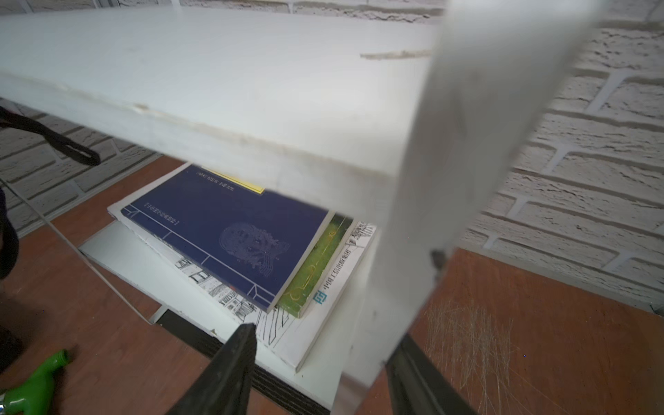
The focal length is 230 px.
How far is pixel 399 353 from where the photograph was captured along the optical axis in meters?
0.07

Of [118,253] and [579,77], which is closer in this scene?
[118,253]

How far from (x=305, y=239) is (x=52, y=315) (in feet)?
1.50

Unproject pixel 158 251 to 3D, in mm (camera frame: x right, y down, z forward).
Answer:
(-145, 39, 207)

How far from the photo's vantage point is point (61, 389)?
294 mm

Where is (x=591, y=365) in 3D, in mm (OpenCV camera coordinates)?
(379, 211, 327)

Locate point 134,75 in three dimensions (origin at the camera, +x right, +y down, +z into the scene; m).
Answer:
(-0.060, -0.038, 0.074)

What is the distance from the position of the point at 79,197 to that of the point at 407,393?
31.99 inches

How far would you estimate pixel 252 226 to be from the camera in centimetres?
20.4

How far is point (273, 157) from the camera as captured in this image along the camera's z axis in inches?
1.90

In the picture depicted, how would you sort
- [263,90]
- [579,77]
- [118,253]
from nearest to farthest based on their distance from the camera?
[263,90], [118,253], [579,77]

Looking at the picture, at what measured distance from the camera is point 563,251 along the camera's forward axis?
427mm

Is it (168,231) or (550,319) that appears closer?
(168,231)

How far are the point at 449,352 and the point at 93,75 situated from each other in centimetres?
43.6

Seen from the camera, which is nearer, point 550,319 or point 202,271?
point 202,271

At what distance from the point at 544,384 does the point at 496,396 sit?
0.239 ft

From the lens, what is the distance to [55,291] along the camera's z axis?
1.278 ft

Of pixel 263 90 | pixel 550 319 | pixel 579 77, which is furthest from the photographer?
pixel 550 319

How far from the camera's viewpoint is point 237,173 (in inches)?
2.15

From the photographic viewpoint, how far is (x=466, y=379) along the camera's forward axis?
312mm

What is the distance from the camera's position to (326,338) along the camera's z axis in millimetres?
185

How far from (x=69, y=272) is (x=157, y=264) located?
0.33 meters

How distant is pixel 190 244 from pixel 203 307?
0.06 m
